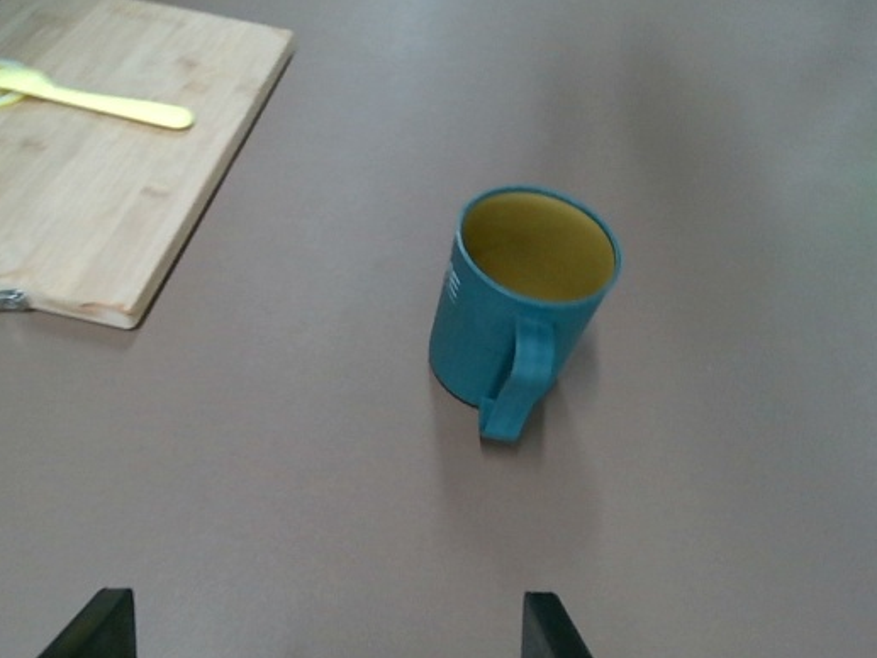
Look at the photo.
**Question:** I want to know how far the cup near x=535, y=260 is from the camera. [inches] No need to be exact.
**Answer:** about 14 in

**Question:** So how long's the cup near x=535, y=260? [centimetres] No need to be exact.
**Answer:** about 12 cm

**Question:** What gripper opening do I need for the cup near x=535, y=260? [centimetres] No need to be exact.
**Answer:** about 7 cm

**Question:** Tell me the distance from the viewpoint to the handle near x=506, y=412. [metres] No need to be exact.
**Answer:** about 0.32 m

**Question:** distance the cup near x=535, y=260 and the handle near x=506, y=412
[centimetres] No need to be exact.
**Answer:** about 9 cm

